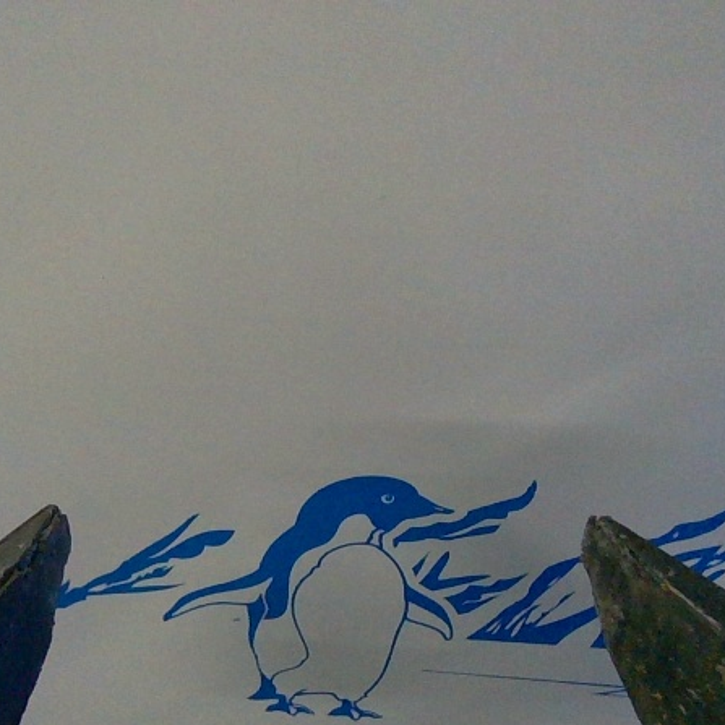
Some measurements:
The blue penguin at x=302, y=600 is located 146 millimetres from the end effector's fingertips.
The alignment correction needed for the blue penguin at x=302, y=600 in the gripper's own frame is 4 millimetres to the right and 114 millimetres down.
